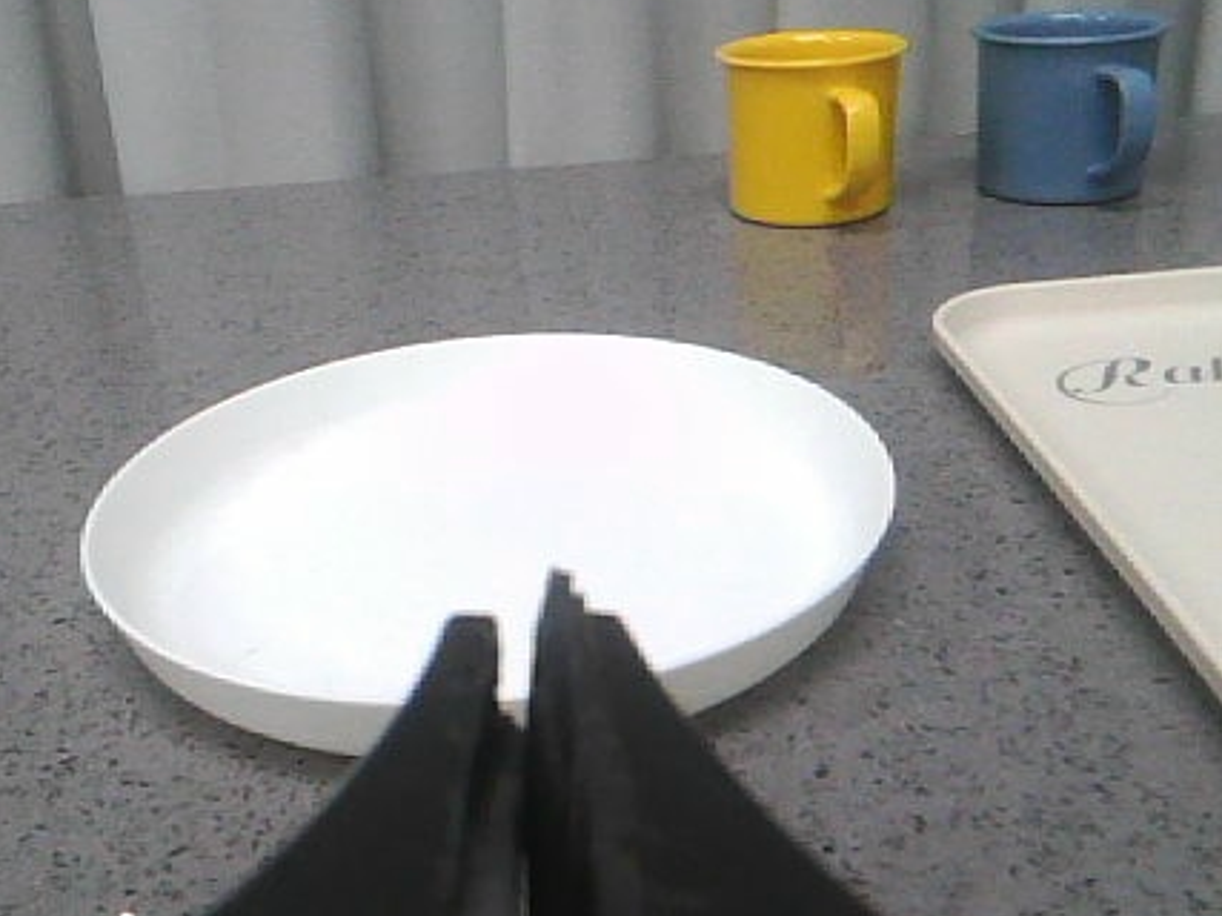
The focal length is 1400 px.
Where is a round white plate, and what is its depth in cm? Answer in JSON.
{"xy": [485, 516], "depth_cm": 35.4}
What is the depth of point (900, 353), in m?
0.439
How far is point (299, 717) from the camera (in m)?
0.255
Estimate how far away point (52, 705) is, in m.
0.292
